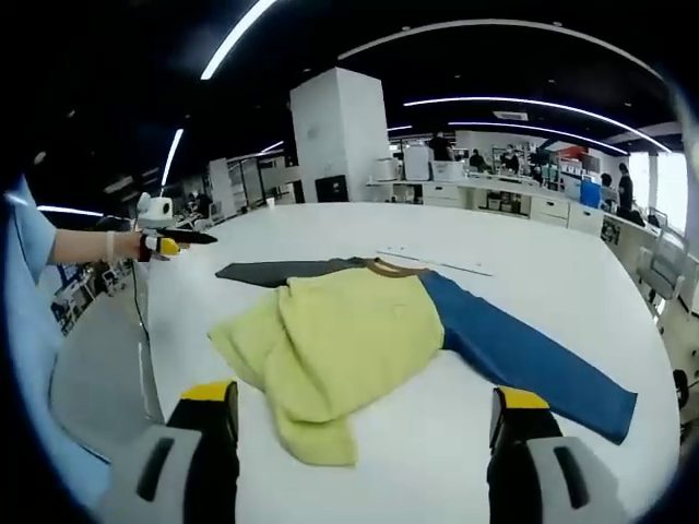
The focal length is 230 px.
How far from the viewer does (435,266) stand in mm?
477

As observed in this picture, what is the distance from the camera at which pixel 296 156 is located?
10.077 feet

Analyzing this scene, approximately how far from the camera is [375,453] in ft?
0.538

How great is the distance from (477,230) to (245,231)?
104.7 centimetres

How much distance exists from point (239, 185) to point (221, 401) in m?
6.828

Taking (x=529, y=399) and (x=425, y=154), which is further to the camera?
(x=425, y=154)

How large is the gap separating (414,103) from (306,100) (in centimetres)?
269.0

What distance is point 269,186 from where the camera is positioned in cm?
576.7

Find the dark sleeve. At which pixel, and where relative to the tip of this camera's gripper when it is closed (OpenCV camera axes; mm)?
(273, 270), offset (-231, -78, 421)

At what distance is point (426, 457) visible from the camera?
15.2cm

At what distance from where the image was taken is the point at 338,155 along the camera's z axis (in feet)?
8.302

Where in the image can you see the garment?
(350, 338)

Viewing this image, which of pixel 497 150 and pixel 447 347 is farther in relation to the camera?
pixel 497 150

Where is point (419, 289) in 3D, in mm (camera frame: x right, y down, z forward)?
(101, 18, 389)

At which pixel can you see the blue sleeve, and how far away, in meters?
(535, 360), 0.214 meters

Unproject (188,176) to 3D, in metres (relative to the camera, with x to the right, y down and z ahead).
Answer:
(-4.410, -2.637, 4.210)

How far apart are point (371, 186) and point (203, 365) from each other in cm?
271.3

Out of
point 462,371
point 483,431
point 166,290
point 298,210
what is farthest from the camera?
point 298,210

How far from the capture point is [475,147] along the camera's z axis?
5118 mm

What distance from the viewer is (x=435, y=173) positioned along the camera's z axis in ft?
6.868
